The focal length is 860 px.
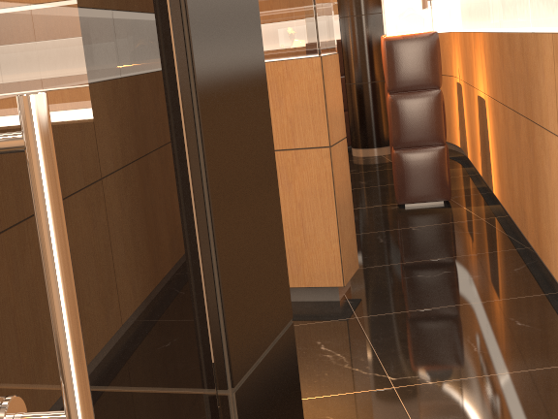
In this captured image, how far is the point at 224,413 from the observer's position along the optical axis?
1598 millimetres

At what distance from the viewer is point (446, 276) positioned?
541 cm

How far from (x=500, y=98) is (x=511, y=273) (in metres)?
1.58

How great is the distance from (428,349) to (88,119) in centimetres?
346

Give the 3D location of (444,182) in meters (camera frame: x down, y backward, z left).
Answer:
(-0.23, -7.48, -1.43)

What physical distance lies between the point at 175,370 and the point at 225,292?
279 mm

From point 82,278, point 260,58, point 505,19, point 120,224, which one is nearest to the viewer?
point 82,278

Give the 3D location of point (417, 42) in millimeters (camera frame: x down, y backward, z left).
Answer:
(-1417, -7259, -1170)

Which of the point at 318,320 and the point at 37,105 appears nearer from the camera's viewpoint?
the point at 37,105

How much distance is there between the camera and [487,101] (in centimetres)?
709

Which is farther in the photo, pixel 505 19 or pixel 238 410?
pixel 505 19

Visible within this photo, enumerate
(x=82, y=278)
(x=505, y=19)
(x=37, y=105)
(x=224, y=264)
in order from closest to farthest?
1. (x=37, y=105)
2. (x=82, y=278)
3. (x=224, y=264)
4. (x=505, y=19)

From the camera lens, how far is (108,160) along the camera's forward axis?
107cm

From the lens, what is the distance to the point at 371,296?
518 cm

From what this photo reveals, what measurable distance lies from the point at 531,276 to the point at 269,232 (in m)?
3.74

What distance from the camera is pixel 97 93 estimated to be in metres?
1.05

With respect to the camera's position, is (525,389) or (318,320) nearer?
(525,389)

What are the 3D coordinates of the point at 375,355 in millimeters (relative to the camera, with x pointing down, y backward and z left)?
(710, -4235, -469)

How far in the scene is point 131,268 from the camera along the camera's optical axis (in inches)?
44.5

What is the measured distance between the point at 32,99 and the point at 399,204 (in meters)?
7.01

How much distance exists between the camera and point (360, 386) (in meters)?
3.89

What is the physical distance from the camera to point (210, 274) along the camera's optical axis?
1.54 meters

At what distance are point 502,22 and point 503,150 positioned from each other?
1.01m
